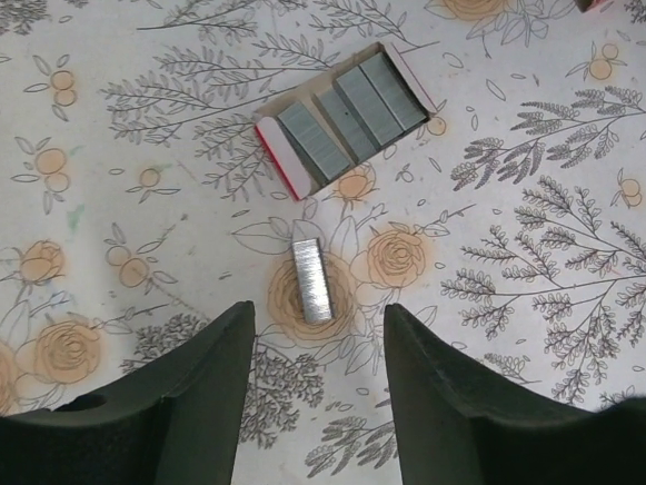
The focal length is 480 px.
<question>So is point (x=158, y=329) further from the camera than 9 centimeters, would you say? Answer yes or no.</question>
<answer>yes</answer>
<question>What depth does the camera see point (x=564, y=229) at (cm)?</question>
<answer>22.3 centimeters</answer>
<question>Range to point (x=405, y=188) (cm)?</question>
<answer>21.9 centimeters</answer>
